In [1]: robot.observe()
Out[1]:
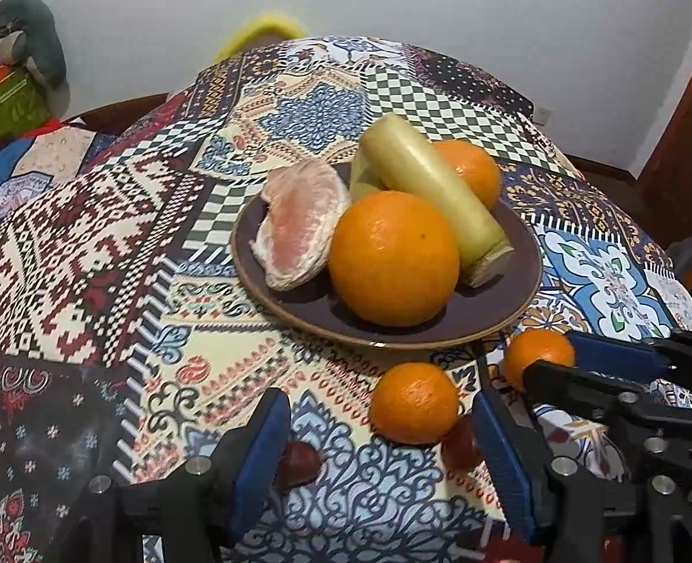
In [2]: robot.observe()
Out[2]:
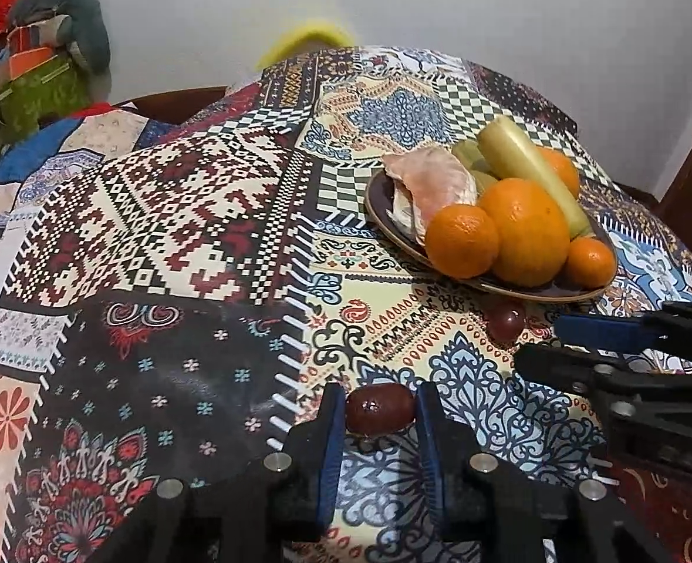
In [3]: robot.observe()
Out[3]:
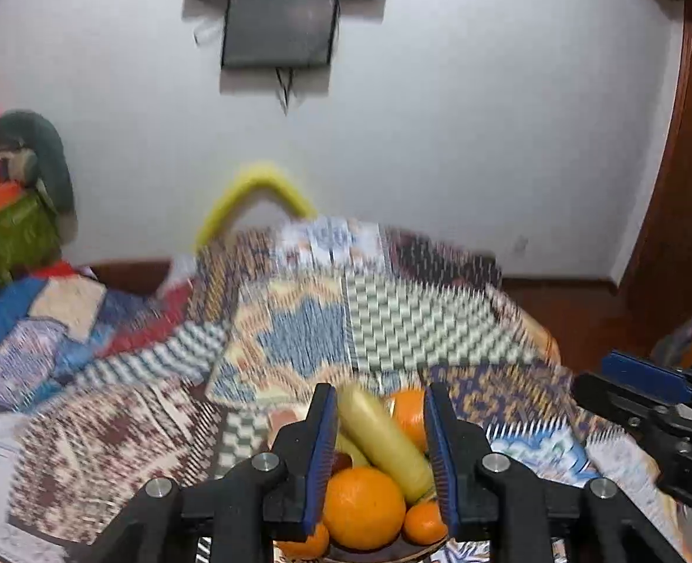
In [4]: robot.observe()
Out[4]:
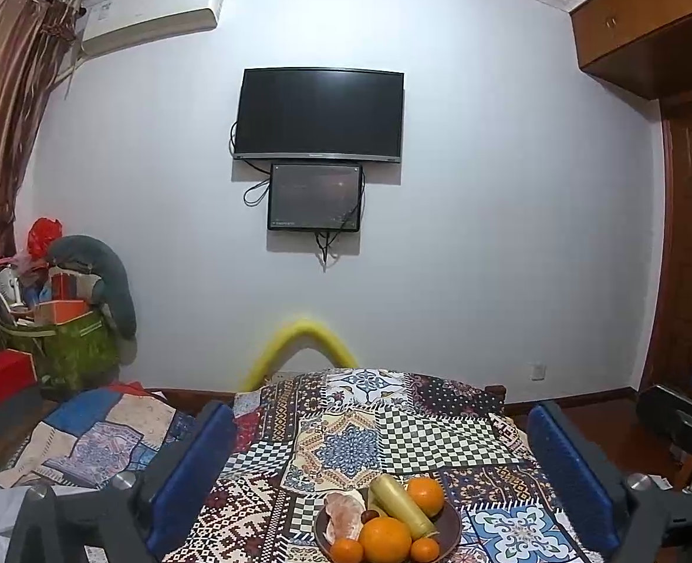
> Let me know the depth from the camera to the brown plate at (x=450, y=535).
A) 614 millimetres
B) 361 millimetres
B)
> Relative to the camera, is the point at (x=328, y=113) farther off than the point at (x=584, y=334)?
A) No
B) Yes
A)
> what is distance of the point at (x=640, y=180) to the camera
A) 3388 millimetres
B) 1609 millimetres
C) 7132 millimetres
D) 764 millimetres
B)
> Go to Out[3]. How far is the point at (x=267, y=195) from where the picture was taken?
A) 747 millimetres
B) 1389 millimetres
B)
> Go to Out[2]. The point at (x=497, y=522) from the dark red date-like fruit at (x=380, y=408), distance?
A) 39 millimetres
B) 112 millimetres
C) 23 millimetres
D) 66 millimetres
D)
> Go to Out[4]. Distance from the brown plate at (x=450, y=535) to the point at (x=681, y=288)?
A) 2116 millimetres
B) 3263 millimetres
A)
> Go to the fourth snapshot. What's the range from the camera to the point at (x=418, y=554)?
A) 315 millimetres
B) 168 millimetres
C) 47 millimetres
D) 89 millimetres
A)
